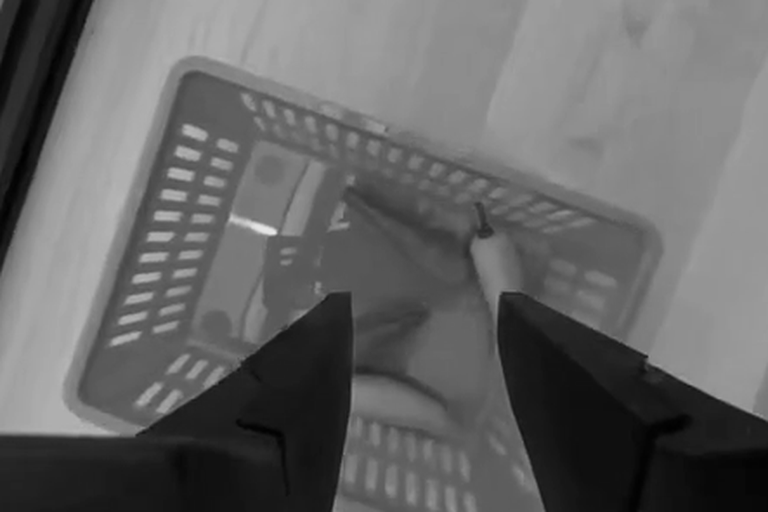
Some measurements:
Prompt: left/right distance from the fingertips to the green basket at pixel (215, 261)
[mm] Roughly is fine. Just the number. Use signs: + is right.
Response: -73

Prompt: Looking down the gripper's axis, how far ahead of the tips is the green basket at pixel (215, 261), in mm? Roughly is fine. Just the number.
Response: 104

